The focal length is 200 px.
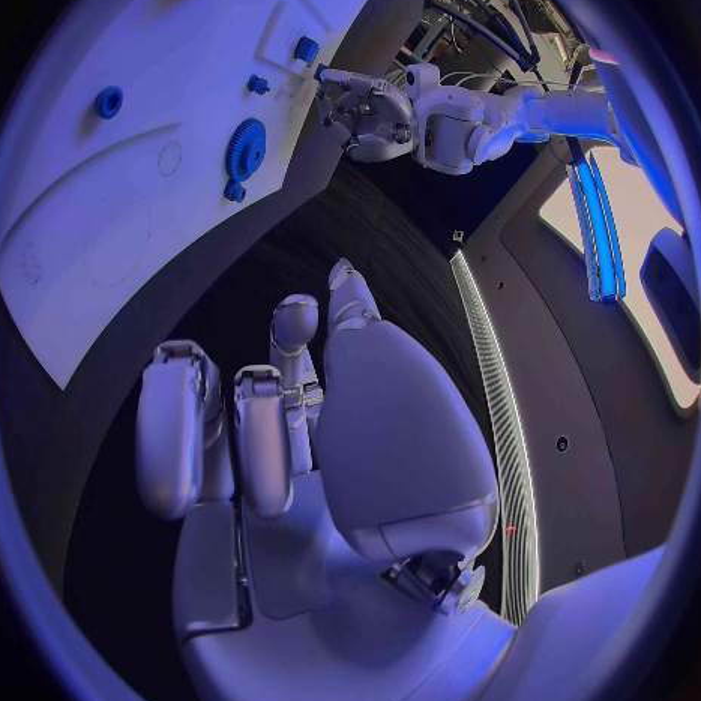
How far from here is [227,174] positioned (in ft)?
0.548

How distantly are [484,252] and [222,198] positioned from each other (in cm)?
270.3

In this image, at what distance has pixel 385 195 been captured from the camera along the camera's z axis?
232.7 cm

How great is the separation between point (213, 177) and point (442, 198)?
9.705ft

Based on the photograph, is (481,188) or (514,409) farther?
(481,188)

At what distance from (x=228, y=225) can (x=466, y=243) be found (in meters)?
3.085

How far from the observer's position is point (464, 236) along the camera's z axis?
97.93 inches

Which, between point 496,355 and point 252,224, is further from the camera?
point 496,355

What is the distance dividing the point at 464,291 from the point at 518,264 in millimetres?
693

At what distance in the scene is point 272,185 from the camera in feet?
0.944

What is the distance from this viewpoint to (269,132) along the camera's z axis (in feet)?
0.614

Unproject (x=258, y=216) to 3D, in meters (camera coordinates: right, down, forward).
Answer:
(-0.168, -0.198, 0.319)

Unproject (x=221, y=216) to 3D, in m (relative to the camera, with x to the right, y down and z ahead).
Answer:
(-0.161, -0.135, 0.201)

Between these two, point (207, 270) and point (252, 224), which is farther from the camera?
point (252, 224)

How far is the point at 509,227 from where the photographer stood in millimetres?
1777

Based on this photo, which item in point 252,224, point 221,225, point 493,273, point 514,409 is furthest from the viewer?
point 493,273

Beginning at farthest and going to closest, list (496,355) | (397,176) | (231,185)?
(397,176) → (496,355) → (231,185)

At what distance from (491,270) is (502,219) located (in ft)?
2.450

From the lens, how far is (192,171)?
11.9 centimetres

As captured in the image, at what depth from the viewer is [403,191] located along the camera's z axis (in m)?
2.332

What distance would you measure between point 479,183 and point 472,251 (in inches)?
31.34

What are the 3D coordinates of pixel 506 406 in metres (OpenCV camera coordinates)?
(1.098, 0.312, 1.162)

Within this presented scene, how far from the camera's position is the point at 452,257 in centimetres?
266.1
